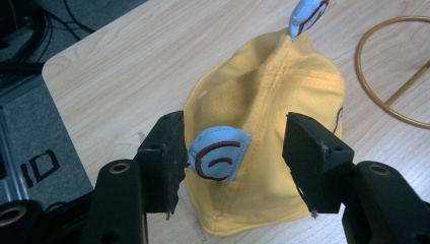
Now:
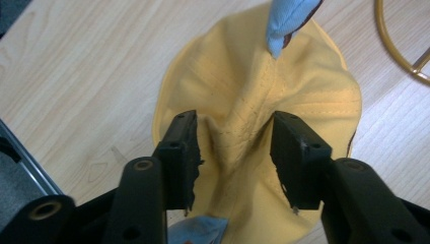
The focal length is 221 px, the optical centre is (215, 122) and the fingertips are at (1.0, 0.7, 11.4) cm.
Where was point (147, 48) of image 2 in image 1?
[187, 63]
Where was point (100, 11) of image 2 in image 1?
[159, 36]
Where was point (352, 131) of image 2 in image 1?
[340, 105]
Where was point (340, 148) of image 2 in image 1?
[330, 114]
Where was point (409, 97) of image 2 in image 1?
[383, 125]
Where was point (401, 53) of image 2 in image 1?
[375, 93]
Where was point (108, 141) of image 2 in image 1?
[137, 126]
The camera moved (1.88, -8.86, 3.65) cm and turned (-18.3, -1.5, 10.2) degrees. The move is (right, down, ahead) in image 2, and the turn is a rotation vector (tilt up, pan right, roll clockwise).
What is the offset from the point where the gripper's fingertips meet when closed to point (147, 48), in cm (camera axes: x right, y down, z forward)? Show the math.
Same point in image 1: (187, 63)
Lens distortion: small
Corrected for the turn = (187, 63) rotated by (18.3, 1.5, -10.2) degrees = (171, -15)
Shift in y = -15 - 48 = -63 px
Pixels from centre = -15 - 122 = -137 px
Depth = (focal length · move down - pixels from centre · move ahead) / shift = (221 · (-8.86) - (-137) · 3.65) / (-63) = (-1958.06 - (-500.05)) / (-63) = -1458.01 / (-63) = 23.1 cm
Right of the camera = (x - centre x) · depth / focal length = (147 - 215) · 23.1 / 221 = -7.1 cm
Down from the camera = (y - centre y) · depth / focal length = (48 - 122) · 23.1 / 221 = -7.7 cm
Offset = (right, down, depth) - fingertips = (-7.1, -7.7, 23.1) - (1.0, 0.7, 11.4) = (-8.1, -8.4, 11.7) cm
Between the fingers? no
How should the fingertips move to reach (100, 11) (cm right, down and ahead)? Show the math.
Same point in image 1: (159, 36)
Lens distortion: small
Corrected for the turn = (159, 36) rotated by (18.3, 1.5, -10.2) degrees = (131, -45)
Shift in y = -45 - 11 = -56 px
Pixels from centre = -45 - 122 = -167 px
Depth = (focal length · move down - pixels from centre · move ahead) / shift = (221 · (-8.86) - (-167) · 3.65) / (-56) = (-1958.06 - (-609.55)) / (-56) = -1348.51 / (-56) = 24.1 cm
Right of the camera = (x - centre x) · depth / focal length = (100 - 215) · 24.1 / 221 = -12.5 cm
Down from the camera = (y - centre y) · depth / focal length = (11 - 122) · 24.1 / 221 = -12.1 cm
Offset = (right, down, depth) - fingertips = (-12.5, -12.1, 24.1) - (1.0, 0.7, 11.4) = (-13.5, -12.8, 12.7) cm
Between the fingers? no
